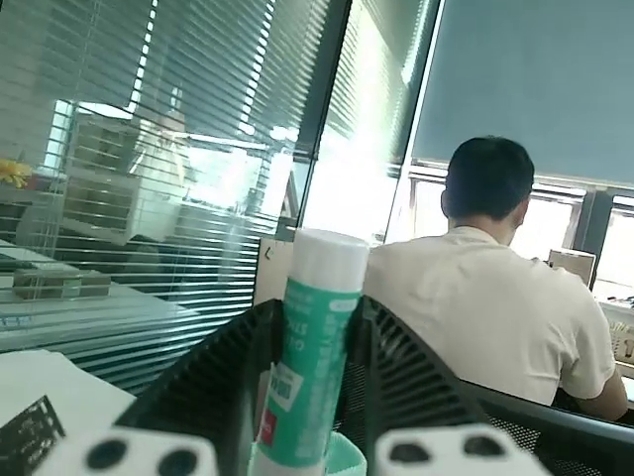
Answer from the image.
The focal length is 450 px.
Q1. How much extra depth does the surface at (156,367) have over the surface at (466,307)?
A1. approximately 27.6 centimeters

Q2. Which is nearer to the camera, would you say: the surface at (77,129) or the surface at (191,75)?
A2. the surface at (77,129)

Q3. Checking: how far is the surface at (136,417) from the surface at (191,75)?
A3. approximately 105.5 centimeters

